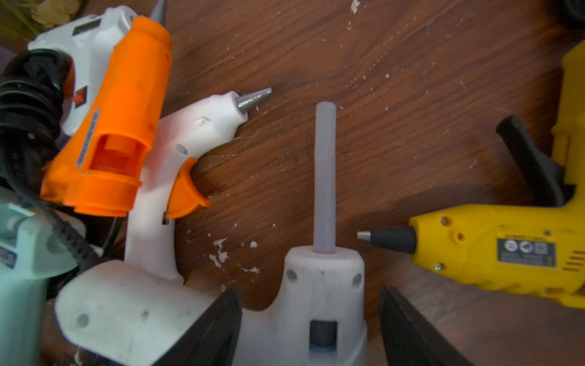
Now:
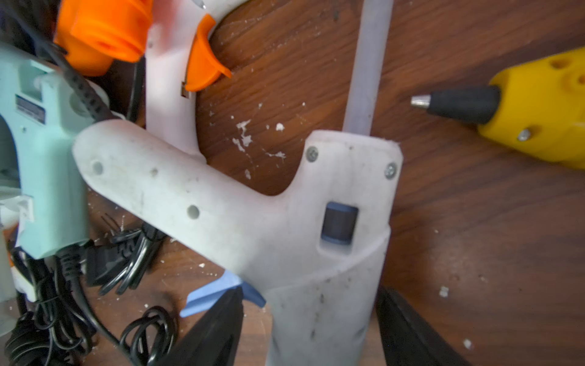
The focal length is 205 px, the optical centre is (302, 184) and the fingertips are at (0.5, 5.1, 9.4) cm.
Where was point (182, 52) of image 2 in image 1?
[166, 188]
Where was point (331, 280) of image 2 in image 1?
out of view
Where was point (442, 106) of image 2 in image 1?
[380, 240]
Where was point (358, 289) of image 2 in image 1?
out of view
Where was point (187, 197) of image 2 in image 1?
[178, 335]
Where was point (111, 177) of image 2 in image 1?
[97, 328]
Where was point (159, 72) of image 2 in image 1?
[144, 207]
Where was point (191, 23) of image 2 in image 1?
[175, 166]
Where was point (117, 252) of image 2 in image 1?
out of view
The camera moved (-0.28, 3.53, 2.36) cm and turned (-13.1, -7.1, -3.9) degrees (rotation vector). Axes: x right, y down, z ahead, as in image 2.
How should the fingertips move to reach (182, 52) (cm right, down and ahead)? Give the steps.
Same point in image 1: (166, 188)
Lens distortion: small, but non-square pixels can throw off triangulation
Depth by eye ≈ 12.3 cm
Right of the camera ≈ -7.2 cm
Down from the camera ≈ -7.4 cm
Offset = (right, down, depth) − fingertips = (-7.2, -7.4, 12.3) − (0.5, 5.1, 9.4) = (-7.7, -12.5, 2.9) cm
Would closing now pinch that exact spot? no
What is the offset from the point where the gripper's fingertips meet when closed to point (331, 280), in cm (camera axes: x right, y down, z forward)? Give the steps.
Same point in image 1: out of view, so can't triangulate
Depth by eye ≈ 7.8 cm
Right of the camera ≈ 1.1 cm
Down from the camera ≈ 3.4 cm
Offset = (right, down, depth) − fingertips = (1.1, 3.4, 7.8) − (0.5, 5.1, 9.4) = (0.6, -1.7, -1.6) cm
Would closing now pinch that exact spot? no
